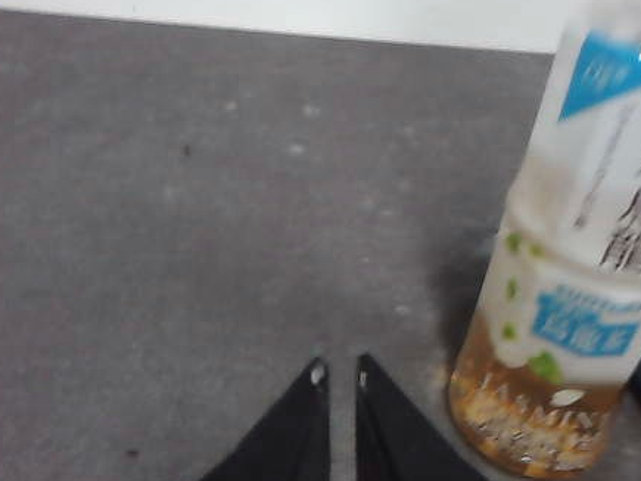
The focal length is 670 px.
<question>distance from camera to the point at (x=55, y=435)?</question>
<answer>Approximately 0.262 meters</answer>
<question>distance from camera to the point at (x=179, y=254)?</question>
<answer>Approximately 0.363 meters</answer>
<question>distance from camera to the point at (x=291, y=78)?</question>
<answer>Approximately 0.596 meters</answer>
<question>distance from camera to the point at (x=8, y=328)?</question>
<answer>Approximately 0.306 meters</answer>
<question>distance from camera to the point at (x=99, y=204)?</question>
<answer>Approximately 0.395 meters</answer>
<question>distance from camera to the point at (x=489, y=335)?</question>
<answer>Approximately 0.243 meters</answer>
